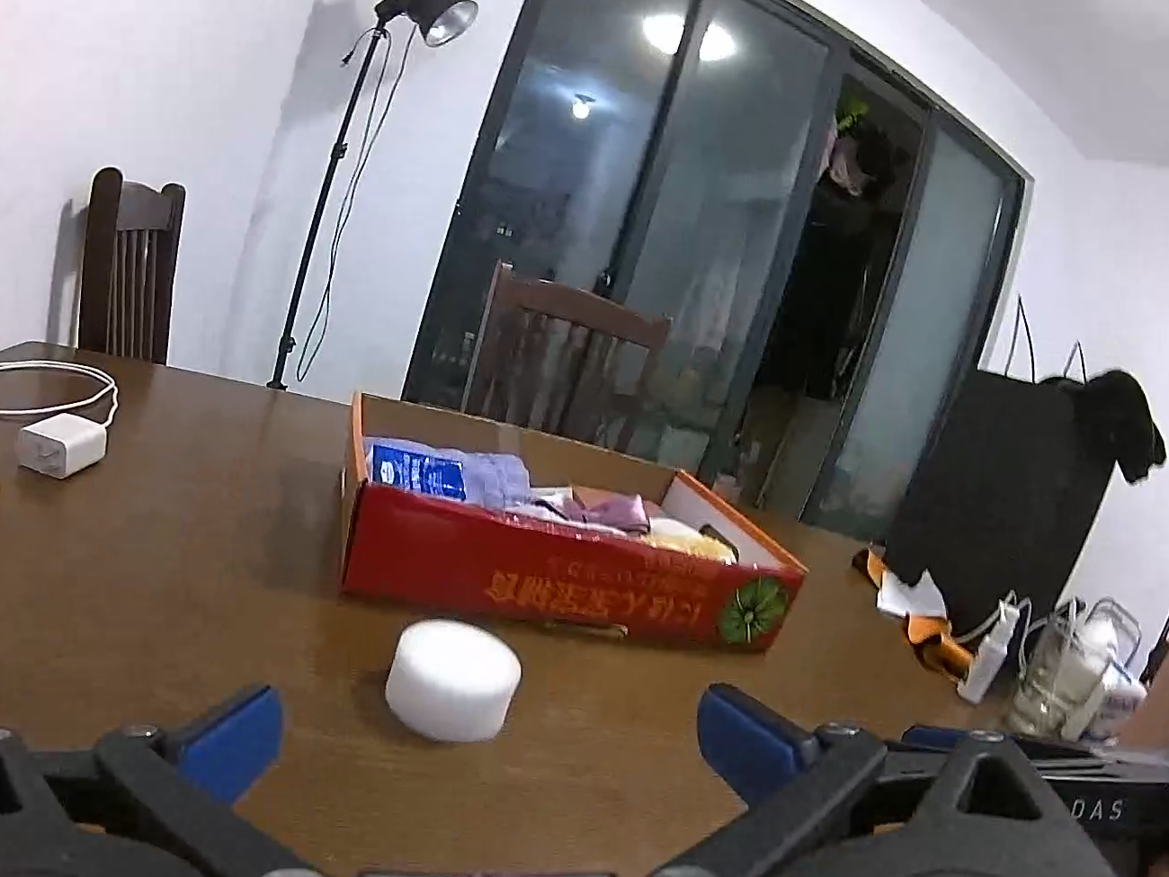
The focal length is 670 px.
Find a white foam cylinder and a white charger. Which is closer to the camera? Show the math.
White foam cylinder: at (455, 677), depth ~ 28.6 cm
White charger: at (61, 448), depth ~ 39.0 cm
Depths: 28.6 < 39.0
Answer: white foam cylinder
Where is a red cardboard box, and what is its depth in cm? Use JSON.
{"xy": [567, 583], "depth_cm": 41.2}
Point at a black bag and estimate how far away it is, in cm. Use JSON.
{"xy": [1008, 502], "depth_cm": 62.3}
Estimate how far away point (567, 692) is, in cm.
36.3
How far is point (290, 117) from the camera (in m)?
1.669
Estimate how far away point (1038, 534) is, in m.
0.577
